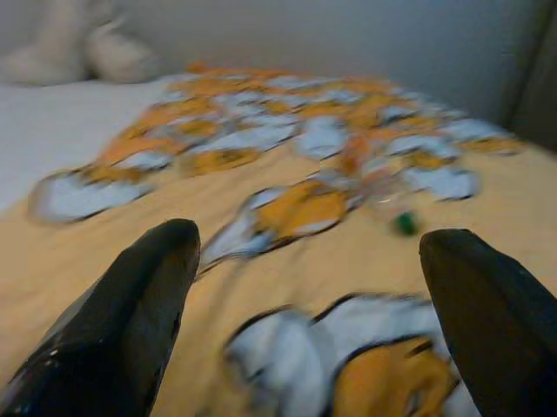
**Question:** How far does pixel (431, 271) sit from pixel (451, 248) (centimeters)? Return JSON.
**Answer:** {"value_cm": 1.4}

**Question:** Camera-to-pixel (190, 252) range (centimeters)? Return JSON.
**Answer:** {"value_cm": 9.7}

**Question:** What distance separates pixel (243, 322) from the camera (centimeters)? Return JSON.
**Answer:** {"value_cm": 31.4}

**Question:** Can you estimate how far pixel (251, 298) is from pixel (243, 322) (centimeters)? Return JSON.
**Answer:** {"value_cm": 2.4}

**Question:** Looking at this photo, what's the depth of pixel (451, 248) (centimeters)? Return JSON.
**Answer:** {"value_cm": 8.9}

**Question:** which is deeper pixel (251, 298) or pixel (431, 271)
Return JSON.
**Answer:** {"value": "pixel (251, 298)"}

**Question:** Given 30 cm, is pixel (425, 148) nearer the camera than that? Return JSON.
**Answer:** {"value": false}

